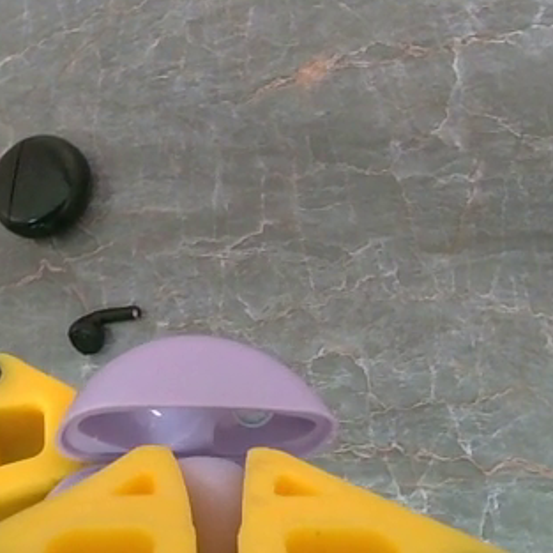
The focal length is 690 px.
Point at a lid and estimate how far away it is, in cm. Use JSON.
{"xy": [196, 394], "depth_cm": 10.7}
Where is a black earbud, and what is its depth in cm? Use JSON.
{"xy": [85, 333], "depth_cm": 29.8}
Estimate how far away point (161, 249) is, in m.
0.308
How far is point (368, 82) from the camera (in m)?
0.301
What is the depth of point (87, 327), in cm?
29.9
